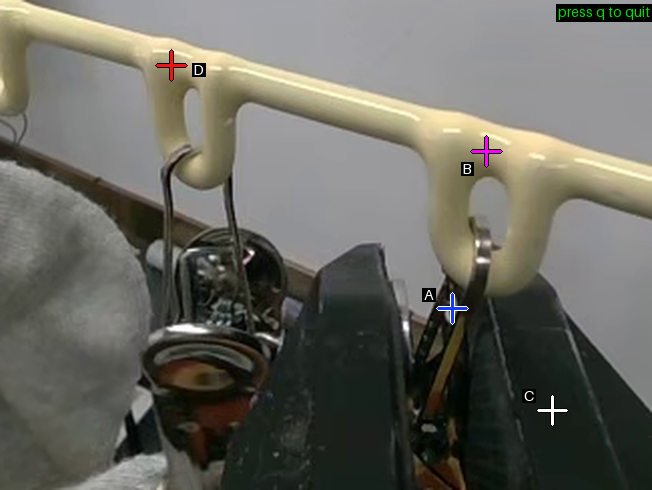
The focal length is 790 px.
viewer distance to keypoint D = 0.093 meters
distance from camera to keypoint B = 0.075 meters
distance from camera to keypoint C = 0.067 meters
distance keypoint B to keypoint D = 0.040 meters
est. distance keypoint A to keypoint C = 0.019 meters
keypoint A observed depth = 0.084 meters
